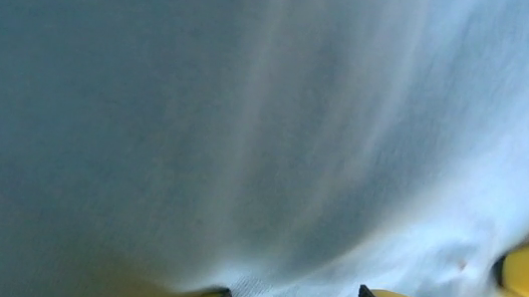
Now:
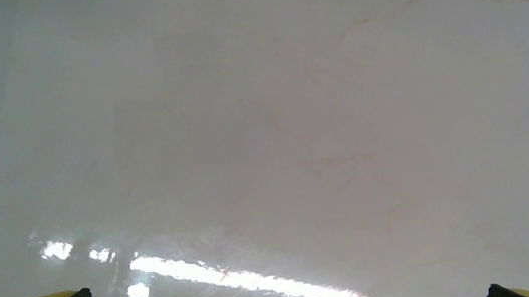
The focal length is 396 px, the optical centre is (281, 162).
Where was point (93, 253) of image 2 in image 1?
out of view
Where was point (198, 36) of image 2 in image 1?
out of view
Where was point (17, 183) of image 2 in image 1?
out of view
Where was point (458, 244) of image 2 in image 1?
out of view
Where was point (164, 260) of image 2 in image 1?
out of view
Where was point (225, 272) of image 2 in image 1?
out of view
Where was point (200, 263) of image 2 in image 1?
out of view
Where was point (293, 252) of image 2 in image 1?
out of view
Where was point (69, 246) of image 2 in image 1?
out of view
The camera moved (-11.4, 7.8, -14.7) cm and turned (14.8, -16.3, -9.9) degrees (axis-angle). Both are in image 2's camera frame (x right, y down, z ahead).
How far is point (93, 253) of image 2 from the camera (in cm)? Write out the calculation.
Match in image 1: out of view, so can't triangulate
Estimated depth ≈ 20.1 cm
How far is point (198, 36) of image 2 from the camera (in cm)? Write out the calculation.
Match in image 1: out of view, so can't triangulate
Estimated depth ≈ 18.6 cm
